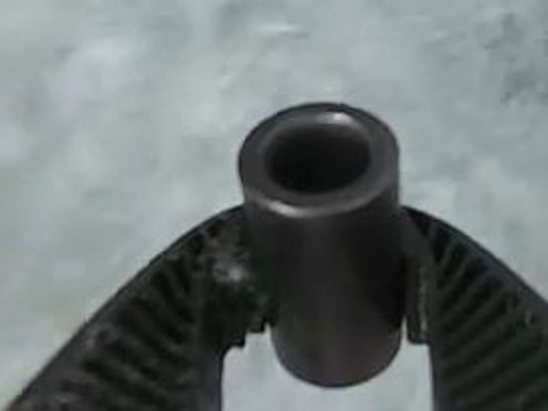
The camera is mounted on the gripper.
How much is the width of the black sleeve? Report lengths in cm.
about 1.9 centimeters

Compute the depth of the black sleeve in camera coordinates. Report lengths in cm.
about 10.4 centimeters

